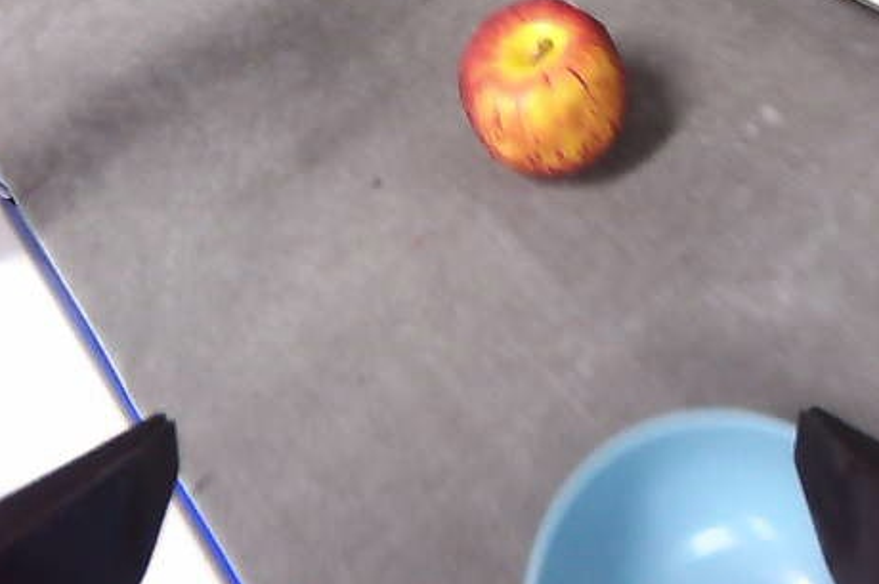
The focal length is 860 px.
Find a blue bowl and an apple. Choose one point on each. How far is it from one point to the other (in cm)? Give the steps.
Blue bowl: pixel (677, 573), depth ≈ 29.8 cm
Apple: pixel (541, 73), depth ≈ 35.7 cm
Gap across the image ≈ 18.9 cm
Depth gap = 35.7 − 29.8 = 5.9 cm
Straight-line distance = √(gap across the image² + depth gap²) = √(18.9² + 5.9²) = 19.8 cm
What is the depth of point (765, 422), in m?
0.271
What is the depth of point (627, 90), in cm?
41.6
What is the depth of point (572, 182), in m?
0.400
